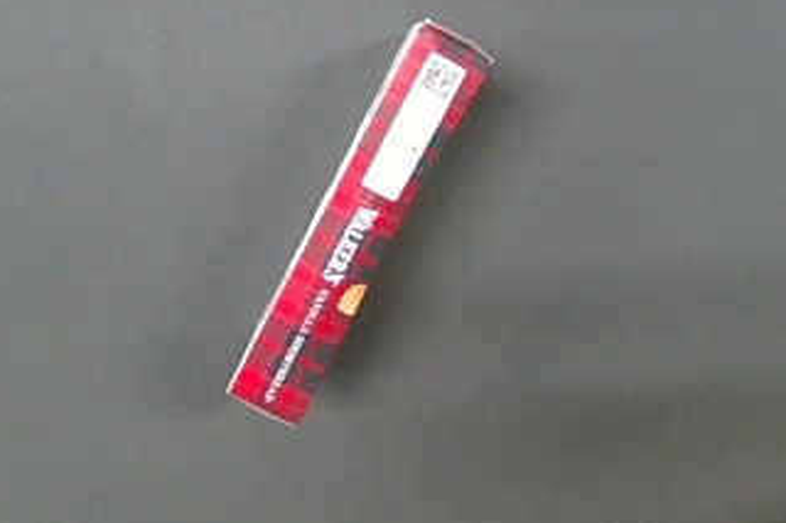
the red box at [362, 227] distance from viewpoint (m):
0.48
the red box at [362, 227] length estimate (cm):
22
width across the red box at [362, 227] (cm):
4
